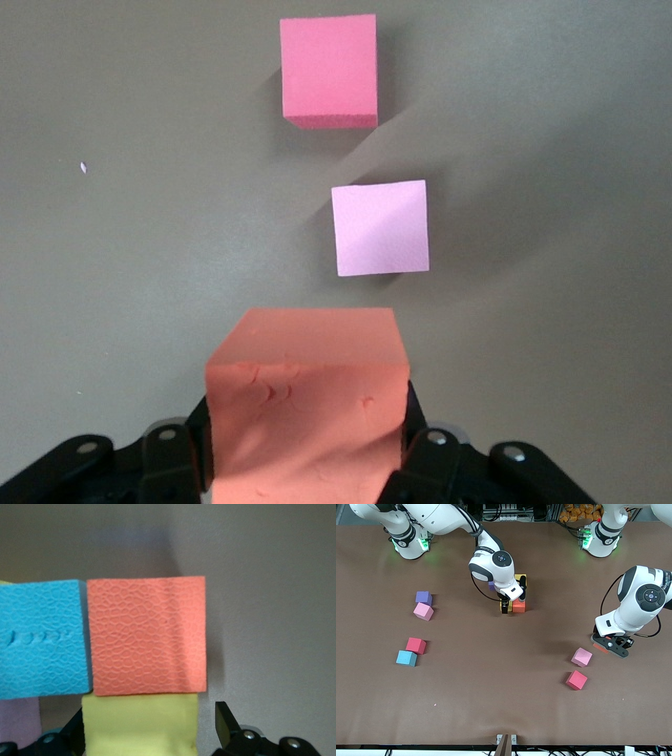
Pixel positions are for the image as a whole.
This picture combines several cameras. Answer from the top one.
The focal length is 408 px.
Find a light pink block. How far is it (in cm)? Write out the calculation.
Pixel: (380, 227)
Endpoints: (334, 232), (428, 225)
Size in the image = √((428 − 334)² + (232 − 225)²) = 94 px
Actual size ≈ 6.1 cm
Depth = focal length × actual size / size in the image = 408 × 6.1 / 94 = 26.5 cm
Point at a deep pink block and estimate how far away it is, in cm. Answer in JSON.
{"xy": [329, 70], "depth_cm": 25.3}
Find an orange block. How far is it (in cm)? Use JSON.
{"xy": [304, 399], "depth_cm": 12.1}
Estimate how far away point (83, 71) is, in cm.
32.6
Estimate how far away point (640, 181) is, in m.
0.302
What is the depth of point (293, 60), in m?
0.254
